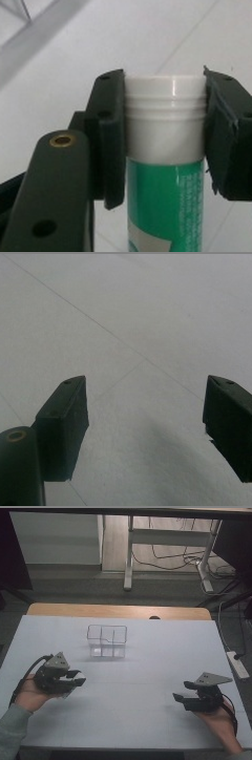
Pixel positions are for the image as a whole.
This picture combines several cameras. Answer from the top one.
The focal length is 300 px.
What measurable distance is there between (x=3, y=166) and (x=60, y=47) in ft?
0.318

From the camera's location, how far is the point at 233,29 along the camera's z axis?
0.775ft

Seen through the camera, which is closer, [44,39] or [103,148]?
[103,148]

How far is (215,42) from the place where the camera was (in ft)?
0.759

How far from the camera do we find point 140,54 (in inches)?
8.94

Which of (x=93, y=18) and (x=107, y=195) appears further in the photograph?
(x=93, y=18)

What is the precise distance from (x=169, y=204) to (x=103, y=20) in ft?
0.632

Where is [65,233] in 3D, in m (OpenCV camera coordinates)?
(-0.010, 0.019, 0.053)

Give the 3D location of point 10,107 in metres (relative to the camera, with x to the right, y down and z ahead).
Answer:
(-0.079, -0.013, 0.211)

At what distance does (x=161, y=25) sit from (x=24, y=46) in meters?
0.107

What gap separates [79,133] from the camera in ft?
0.267

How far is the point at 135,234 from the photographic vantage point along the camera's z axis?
0.293ft

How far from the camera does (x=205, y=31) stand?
0.236 meters

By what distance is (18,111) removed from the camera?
21.0cm

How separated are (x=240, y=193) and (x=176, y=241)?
23mm

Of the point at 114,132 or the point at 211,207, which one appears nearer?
the point at 114,132

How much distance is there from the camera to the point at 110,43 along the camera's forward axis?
0.232 metres
